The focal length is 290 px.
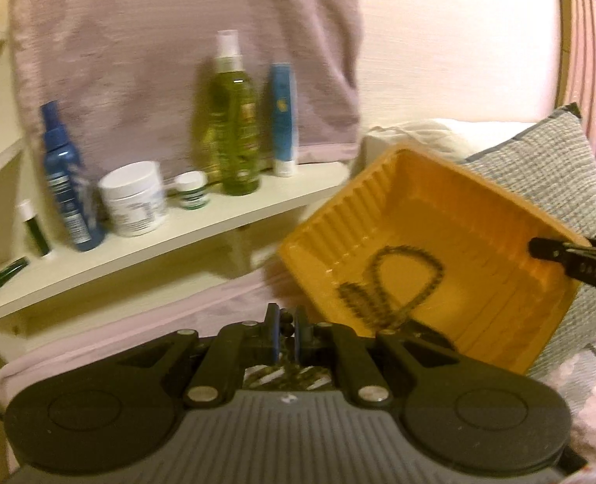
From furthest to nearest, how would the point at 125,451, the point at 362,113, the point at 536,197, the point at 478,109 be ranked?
the point at 478,109
the point at 362,113
the point at 536,197
the point at 125,451

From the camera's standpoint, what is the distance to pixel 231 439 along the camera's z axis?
0.046m

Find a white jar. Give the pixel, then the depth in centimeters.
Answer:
(134, 197), 23.3 centimeters

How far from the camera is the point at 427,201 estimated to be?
0.339m

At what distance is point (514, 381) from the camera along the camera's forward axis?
5.4 centimetres

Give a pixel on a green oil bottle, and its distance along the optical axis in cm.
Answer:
(236, 129), 27.3 cm

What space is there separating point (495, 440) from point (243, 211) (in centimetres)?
27.9

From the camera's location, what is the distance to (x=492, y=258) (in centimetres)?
26.3

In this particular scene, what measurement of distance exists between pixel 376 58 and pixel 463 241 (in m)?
0.335

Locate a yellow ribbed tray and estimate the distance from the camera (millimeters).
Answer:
(464, 227), 298 millimeters

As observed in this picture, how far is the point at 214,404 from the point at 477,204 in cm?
30.9

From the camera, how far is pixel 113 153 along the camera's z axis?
0.243 metres

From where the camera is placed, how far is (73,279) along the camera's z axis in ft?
0.687

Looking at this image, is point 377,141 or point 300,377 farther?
point 377,141

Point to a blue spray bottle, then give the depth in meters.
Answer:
[64,180], 0.191 meters

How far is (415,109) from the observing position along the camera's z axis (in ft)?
1.698

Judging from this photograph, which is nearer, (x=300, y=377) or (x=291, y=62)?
(x=300, y=377)

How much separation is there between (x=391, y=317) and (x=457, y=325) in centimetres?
6.9

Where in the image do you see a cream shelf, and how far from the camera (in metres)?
(203, 231), 0.268 metres

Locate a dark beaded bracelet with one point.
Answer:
(398,289)

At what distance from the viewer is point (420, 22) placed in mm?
408

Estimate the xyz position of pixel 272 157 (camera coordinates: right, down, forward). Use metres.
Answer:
(-0.031, -0.103, 0.344)

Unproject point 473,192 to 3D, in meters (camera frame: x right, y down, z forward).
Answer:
(0.187, -0.052, 0.266)
